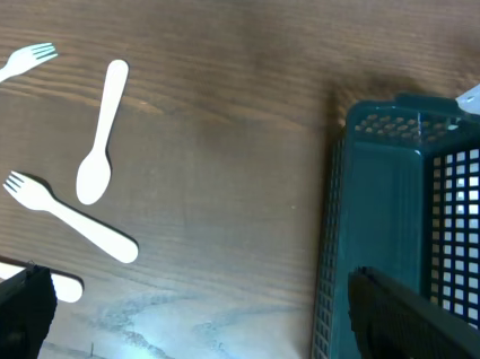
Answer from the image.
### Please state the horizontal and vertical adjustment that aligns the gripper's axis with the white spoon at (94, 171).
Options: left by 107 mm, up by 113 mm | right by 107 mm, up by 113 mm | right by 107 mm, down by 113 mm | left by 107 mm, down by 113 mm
left by 107 mm, down by 113 mm

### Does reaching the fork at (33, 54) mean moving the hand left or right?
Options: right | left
left

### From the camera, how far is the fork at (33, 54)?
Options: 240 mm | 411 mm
411 mm

